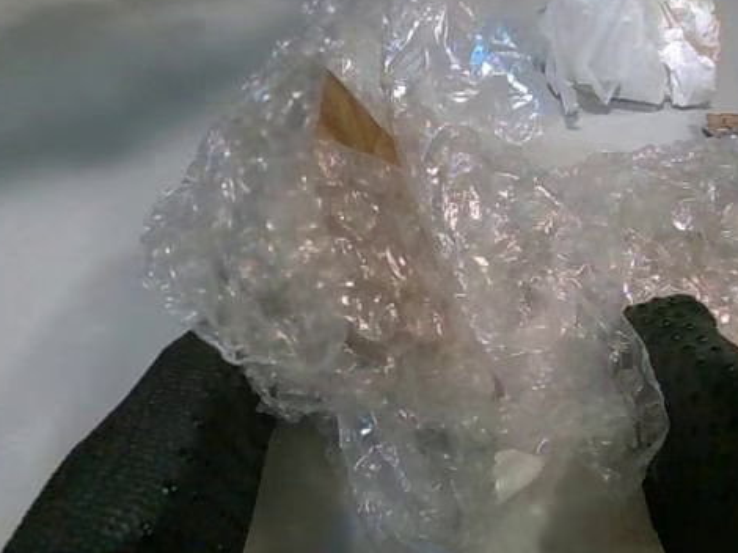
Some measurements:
### Point <671, 329> — depth? (Unit: cm)
9

### Using depth, how far is point <341, 178> from point <208, 434>? (Unit: cm)
3

### From the camera's point of view, is point <512, 211> or point <390, 278> farther away?
point <512, 211>

### Between point <341, 178> and point <661, 219>, which is at greater depth?
point <661, 219>

